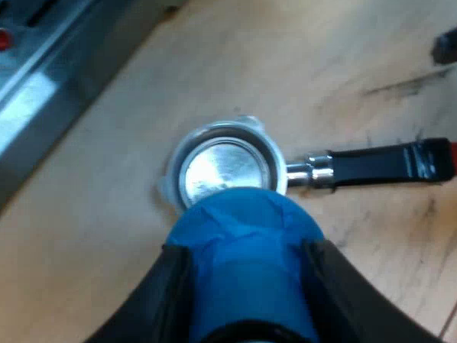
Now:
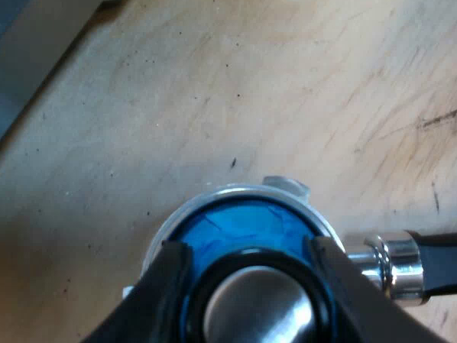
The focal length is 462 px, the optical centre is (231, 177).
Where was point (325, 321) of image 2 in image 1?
on the gripper
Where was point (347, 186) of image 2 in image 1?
[310, 126]
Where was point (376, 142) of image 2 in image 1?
[332, 102]
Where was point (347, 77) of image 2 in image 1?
[316, 61]
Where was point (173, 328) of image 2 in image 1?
on the gripper
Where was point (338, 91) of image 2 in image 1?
[310, 69]
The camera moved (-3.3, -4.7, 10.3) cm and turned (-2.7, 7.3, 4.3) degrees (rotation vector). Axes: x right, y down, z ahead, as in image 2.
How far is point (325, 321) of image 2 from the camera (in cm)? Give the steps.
Match in image 1: it moves with the camera, so can't triangulate
Depth ≈ 7.7 cm
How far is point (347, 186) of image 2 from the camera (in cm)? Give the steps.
Match in image 1: (310, 126)
Lens distortion: small
With the camera's turn undone = (310, 126) rotated by (2.7, -7.3, -4.3) degrees = (246, 101)
Shift in x = 246 - 347 = -101 px
Pixels from centre = 246 - 231 = 15 px
Depth = (focal length · move right - pixels from centre · move ahead) / shift = (462 · (-3.3) - 15 · 10.3) / (-101) = (-1524.6 - 154.5) / (-101) = -1679.1 / (-101) = 16.6 cm
